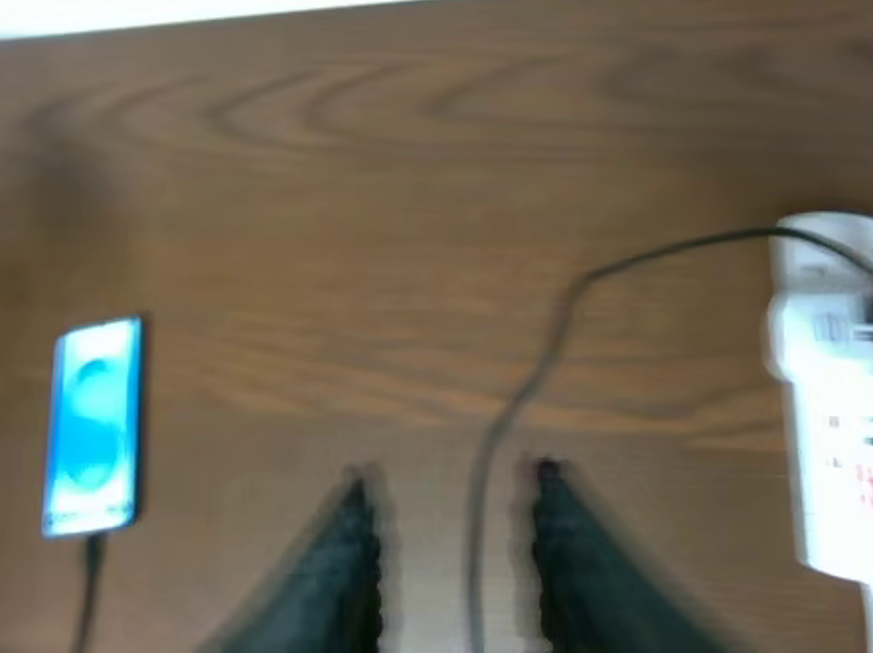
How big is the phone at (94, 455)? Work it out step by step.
Physical size ≈ 15.7 cm
Edges: (89, 530), (103, 322)
Size in pixels = √((103 - 89)² + (530 - 322)²) = 208 px
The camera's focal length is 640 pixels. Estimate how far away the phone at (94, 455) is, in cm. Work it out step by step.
Distance from the camera = focal length · physical size / size in pixels = 640 · 15.7 / 208 = 48.3 cm
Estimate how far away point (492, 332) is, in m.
0.440
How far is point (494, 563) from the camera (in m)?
0.396
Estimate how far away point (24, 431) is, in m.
0.506
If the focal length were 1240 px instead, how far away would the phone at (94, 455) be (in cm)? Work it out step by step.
Distance from the camera = focal length · physical size / size in pixels = 1240 · 15.7 / 208 = 93.6 cm
